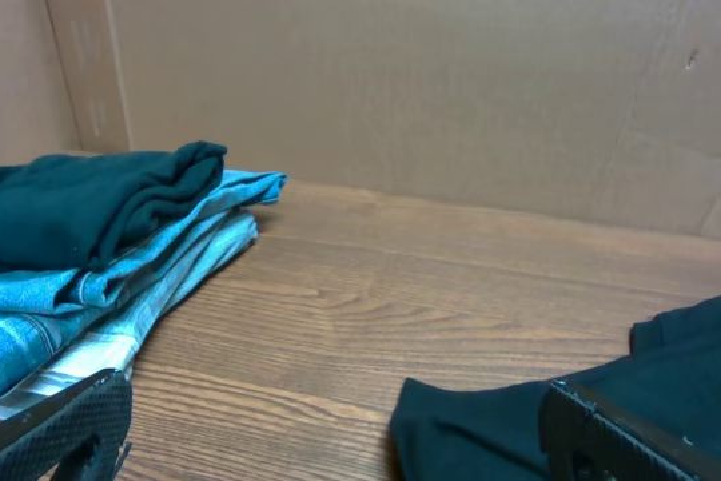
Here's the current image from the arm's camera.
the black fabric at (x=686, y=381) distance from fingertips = 340 millimeters
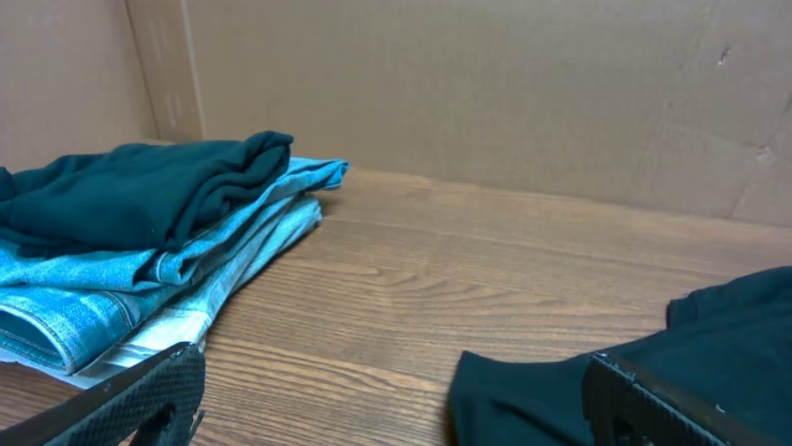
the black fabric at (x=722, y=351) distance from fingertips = 342 millimeters
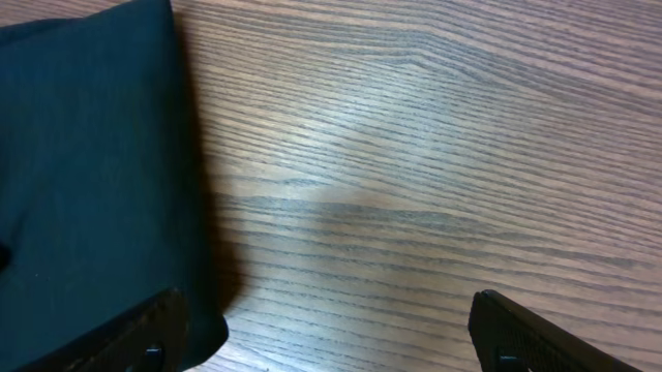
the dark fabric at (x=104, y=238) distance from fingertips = 176 millimeters
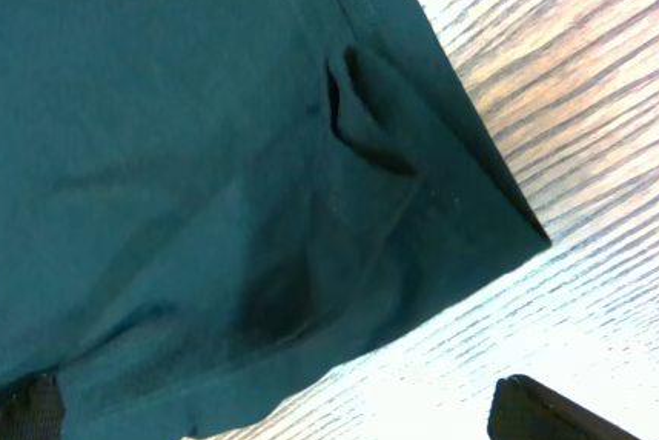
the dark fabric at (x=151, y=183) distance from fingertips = 147 millimeters
